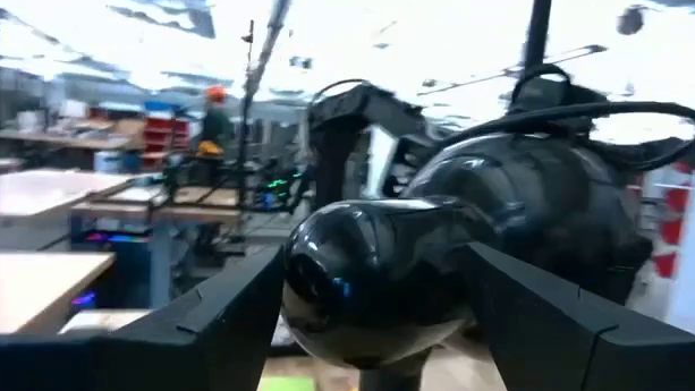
In this picture, how far from the camera is the spot at 153,206? Report lengths in metres. Number only.
=> 1.87
Work out how far the spot at 180,172 is from the spot at 153,206. Report lengths in metres. Number only.
=> 0.24
Could you figure out which of the spot at 180,172 and the spot at 590,39 is farther away?
=> spot at 590,39
Tell me how far into the scene the spot at 437,87 sits, measured from the camera. Report lengths in metres. Number only.
=> 4.21
the spot at 551,323 vs the spot at 378,109, which is further away
=> spot at 378,109
how far apart the spot at 180,312 and the spot at 437,87
Report lengths in metres. Number only.
=> 4.46
